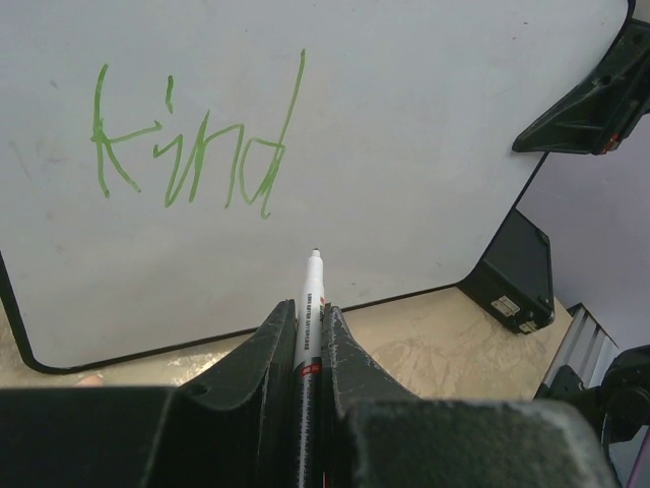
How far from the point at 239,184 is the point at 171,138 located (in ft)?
0.152

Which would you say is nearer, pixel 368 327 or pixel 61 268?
pixel 61 268

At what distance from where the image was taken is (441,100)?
0.272 meters

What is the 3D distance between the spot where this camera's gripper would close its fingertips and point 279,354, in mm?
57

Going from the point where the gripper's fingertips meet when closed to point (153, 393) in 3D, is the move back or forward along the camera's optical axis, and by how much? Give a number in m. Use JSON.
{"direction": "back", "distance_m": 0.114}

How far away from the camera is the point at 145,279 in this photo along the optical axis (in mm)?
236

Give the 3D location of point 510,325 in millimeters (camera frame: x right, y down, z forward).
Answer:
(253, 111, 559)

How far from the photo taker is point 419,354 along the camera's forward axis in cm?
45.1

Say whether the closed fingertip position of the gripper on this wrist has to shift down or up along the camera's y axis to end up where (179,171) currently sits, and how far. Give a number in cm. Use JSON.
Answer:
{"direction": "up", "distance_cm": 6.4}

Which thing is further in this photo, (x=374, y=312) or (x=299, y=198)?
(x=374, y=312)

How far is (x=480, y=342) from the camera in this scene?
0.524 m

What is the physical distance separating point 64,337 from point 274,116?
0.181 metres

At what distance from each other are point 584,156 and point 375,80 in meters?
0.580

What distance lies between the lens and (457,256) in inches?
16.60

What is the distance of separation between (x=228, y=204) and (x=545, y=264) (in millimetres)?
552

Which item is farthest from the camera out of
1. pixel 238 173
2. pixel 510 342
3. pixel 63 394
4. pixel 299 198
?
pixel 510 342

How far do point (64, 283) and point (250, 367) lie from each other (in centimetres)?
18.2

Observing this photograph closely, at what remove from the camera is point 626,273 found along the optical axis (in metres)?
0.674

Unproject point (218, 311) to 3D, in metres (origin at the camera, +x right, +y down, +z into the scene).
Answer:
(-0.084, 0.048, 0.294)

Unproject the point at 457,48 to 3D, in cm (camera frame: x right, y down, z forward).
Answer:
(8.0, -12.7, 25.1)

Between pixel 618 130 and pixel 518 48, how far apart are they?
0.459ft

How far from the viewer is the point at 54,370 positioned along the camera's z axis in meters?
0.252

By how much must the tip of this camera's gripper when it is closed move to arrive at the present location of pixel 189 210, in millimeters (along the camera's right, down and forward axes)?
(-72, -45, 74)

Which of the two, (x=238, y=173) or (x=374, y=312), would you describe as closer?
(x=238, y=173)

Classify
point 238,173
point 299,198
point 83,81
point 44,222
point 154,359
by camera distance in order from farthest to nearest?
point 154,359
point 299,198
point 238,173
point 44,222
point 83,81

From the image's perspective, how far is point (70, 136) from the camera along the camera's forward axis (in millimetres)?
172

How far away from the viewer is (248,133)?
212 mm
